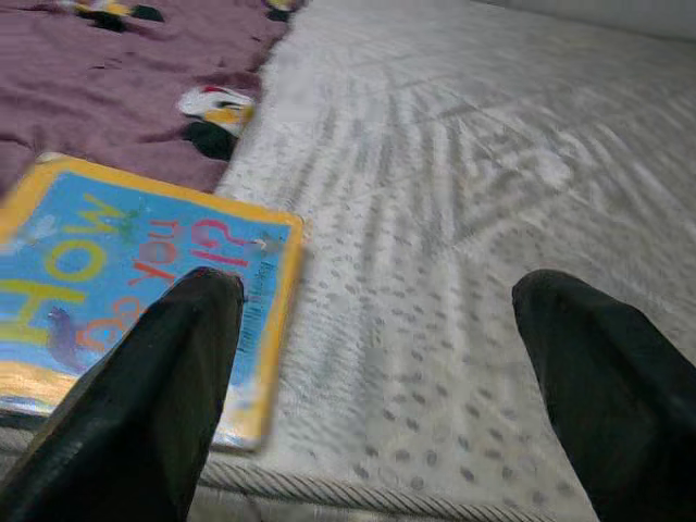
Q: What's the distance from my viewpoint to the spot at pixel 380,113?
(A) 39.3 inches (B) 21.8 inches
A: B
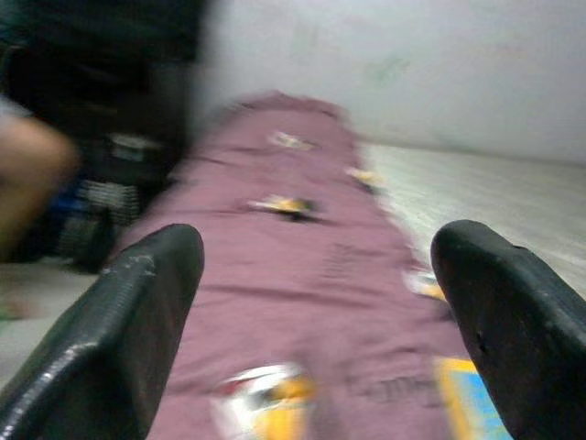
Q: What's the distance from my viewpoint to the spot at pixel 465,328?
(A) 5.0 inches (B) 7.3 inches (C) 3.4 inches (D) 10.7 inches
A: C
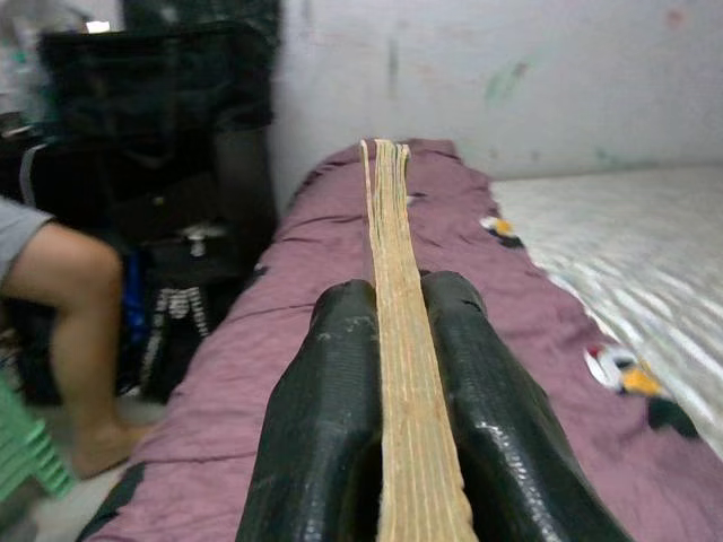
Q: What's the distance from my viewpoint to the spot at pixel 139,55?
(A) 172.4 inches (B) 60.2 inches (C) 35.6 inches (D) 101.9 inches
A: C
